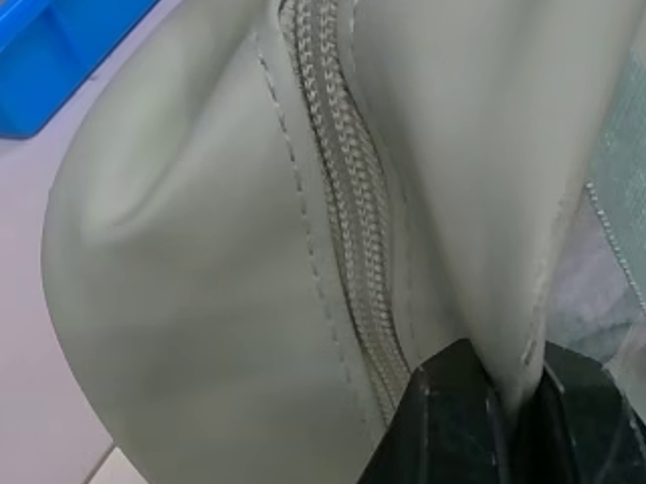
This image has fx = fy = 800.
Query: The spot at (91, 176) vs the spot at (493, 452): is the first one nearer the camera? (Y/N)
Result: N
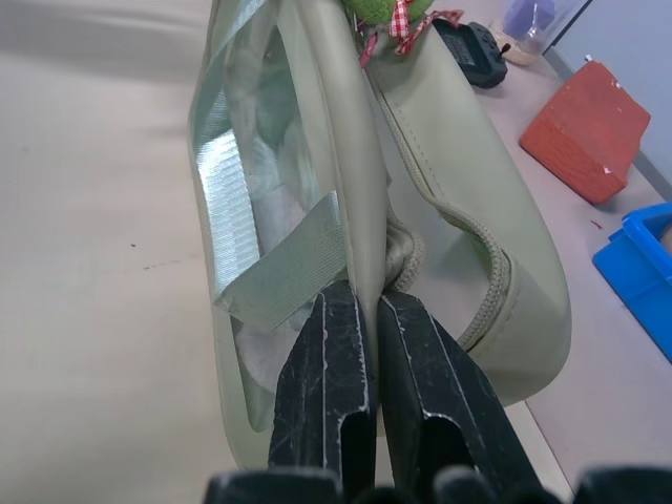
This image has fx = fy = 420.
Query: The spot at (284, 428) vs the spot at (381, 245): is the first one nearer the camera? (Y/N)
Result: Y
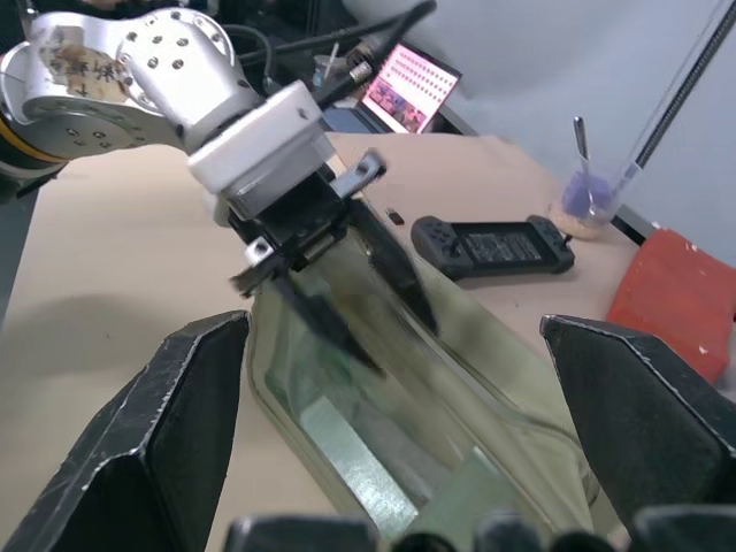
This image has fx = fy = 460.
Query: The spot at (513, 263) vs the spot at (106, 89): is the first one nearer the camera? (Y/N)
Result: N
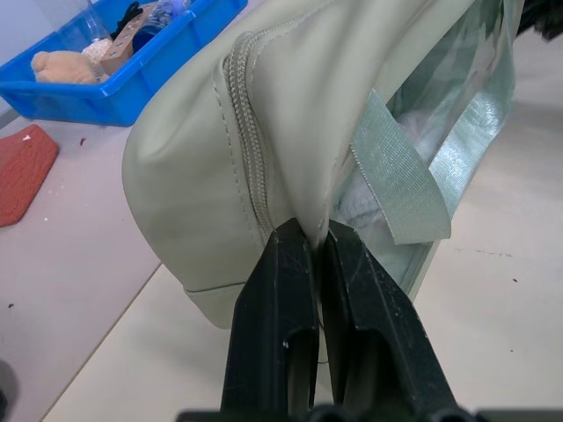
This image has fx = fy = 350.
Query: The spot at (327, 205) vs the spot at (171, 233): is the first one nearer the camera? (Y/N)
Result: Y
